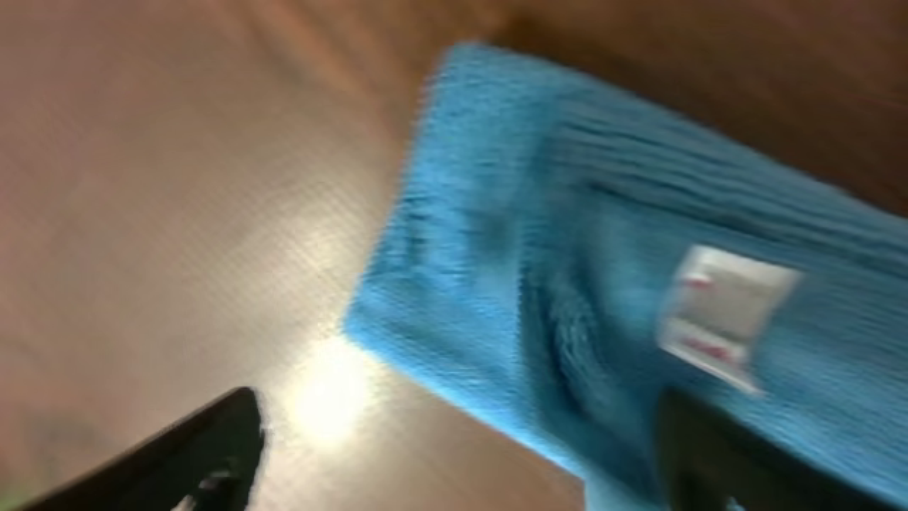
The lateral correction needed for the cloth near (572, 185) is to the right.
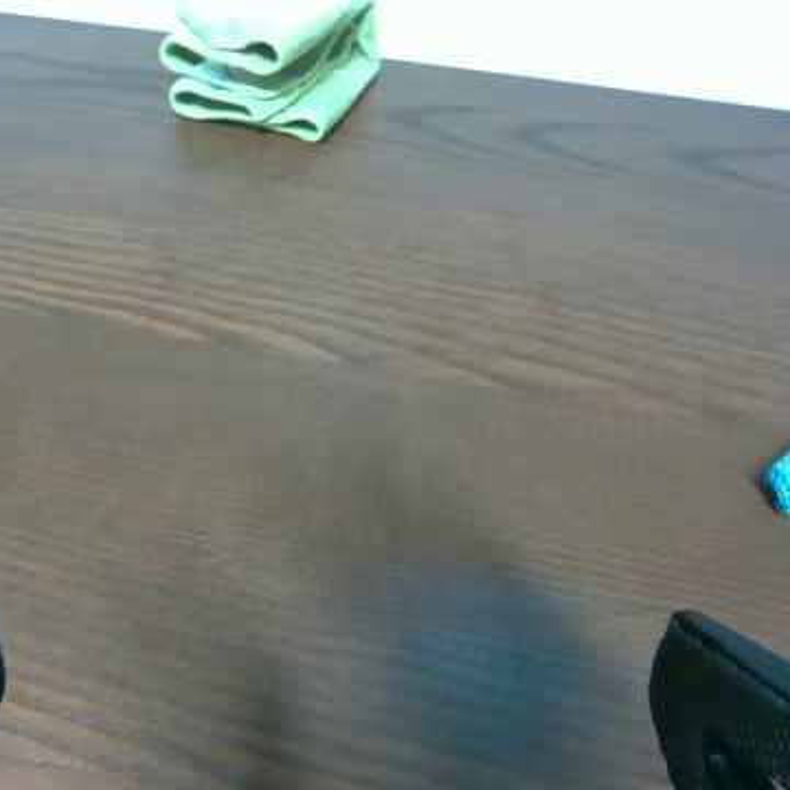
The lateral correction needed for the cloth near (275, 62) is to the left.
